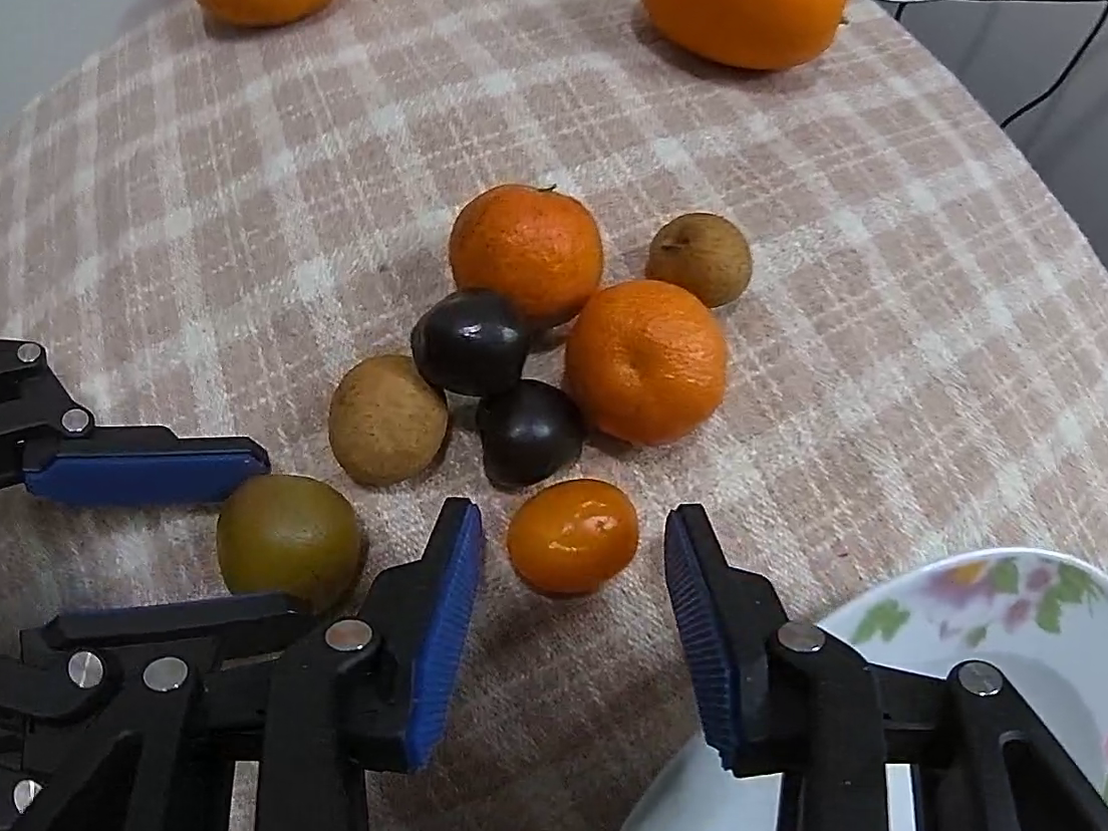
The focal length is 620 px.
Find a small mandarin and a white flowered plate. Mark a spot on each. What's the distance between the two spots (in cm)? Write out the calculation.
Small mandarin: pixel (570, 535), depth ≈ 12.3 cm
White flowered plate: pixel (1014, 581), depth ≈ 11.0 cm
Difference in the image plane ≈ 10.4 cm
Depth difference = 12.3 - 11.0 = 1.3 cm
Straight-line distance = sqrt(difference in the image plane^2 + depth difference^2) = sqrt(10.4^2 + 1.3^2) = 10.5 cm
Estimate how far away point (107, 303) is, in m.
0.159
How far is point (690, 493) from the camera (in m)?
0.148
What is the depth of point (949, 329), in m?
0.169
